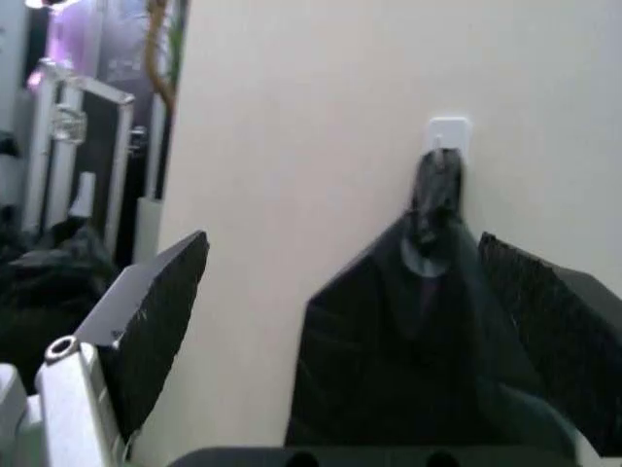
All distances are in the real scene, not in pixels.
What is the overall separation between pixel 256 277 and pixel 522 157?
39.4cm

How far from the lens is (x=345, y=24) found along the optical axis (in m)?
0.48

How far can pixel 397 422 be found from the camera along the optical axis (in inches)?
14.18

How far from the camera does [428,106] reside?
398mm

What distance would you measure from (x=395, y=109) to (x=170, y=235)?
51.5 centimetres

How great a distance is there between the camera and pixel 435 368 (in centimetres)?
34.2

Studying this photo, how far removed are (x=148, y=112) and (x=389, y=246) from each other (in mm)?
1275

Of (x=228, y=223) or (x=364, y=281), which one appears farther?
(x=228, y=223)

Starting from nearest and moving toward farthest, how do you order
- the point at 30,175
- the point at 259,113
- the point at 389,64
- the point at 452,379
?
the point at 452,379 < the point at 389,64 < the point at 259,113 < the point at 30,175

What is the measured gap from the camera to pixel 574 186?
1.006ft

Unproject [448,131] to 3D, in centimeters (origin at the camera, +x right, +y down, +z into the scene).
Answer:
(17.0, -9.3, 37.5)

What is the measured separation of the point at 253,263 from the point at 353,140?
0.748 ft

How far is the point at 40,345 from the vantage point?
1.988ft

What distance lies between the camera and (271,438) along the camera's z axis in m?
0.48

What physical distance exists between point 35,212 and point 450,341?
3.558 ft

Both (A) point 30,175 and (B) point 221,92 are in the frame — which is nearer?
(B) point 221,92

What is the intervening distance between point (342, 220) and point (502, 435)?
262 millimetres

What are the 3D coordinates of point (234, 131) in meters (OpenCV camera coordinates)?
(-0.139, -0.148, 0.601)

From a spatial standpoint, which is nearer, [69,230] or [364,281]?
[364,281]

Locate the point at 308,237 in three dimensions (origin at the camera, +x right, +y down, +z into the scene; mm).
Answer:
(2, 3, 481)

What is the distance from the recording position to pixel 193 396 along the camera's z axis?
59.4cm

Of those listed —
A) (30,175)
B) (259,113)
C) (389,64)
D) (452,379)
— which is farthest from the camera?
(30,175)

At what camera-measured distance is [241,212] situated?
22.44 inches
